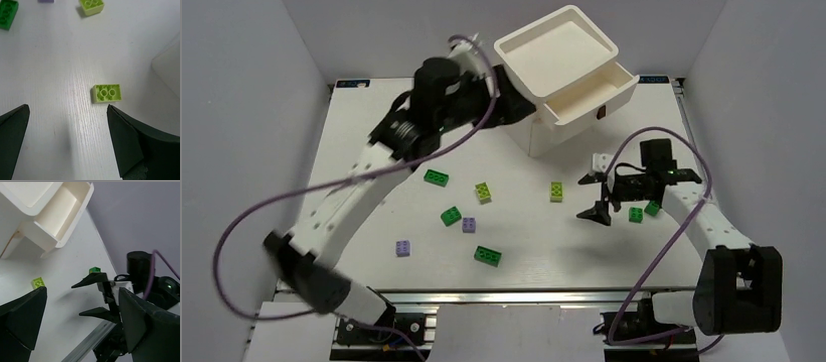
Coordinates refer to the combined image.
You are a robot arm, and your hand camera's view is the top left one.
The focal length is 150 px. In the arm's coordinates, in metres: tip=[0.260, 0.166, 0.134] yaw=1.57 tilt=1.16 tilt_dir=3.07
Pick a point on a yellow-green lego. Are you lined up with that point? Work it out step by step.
Yellow-green lego: at (106, 93)
Going straight down, the gripper lands at: (60, 118)
Error right in the picture ≈ 0.082 m
Error up in the picture ≈ 0.046 m
Picture right, in the arm's axes = (cos(yaw), sin(yaw)) = (cos(1.57), sin(1.57)) = (0.001, 1.000)
Picture up, in the arm's axes = (-sin(yaw), cos(yaw)) = (-1.000, 0.001)
Move = error right · picture right + error up · picture up = 0.082 · (0.001, 1.000) + 0.046 · (-1.000, 0.001) = (-0.046, 0.082) m
Target = tip + move = (0.260, 0.166) + (-0.046, 0.082) = (0.214, 0.248) m
Length of the move = √((-0.046)² + 0.082²) = 0.094 m
Lined up (within 0.02 m)? 0.094 ≥ 0.02, so no
